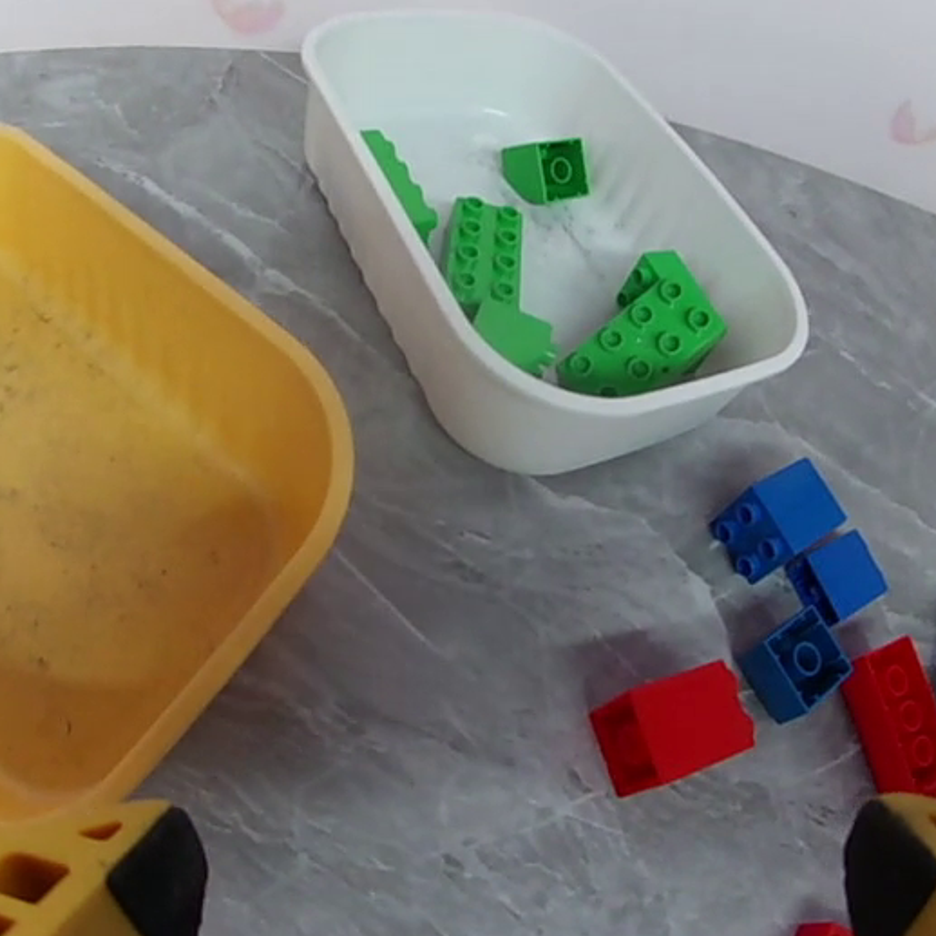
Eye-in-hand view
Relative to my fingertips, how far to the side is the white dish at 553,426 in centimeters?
Taken left-right from the claw, the white dish at 553,426 is located 0.6 centimeters right.
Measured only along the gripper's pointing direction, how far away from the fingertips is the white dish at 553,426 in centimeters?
Measured along the approach axis, the fingertips are short of the white dish at 553,426 by 16.4 centimeters.
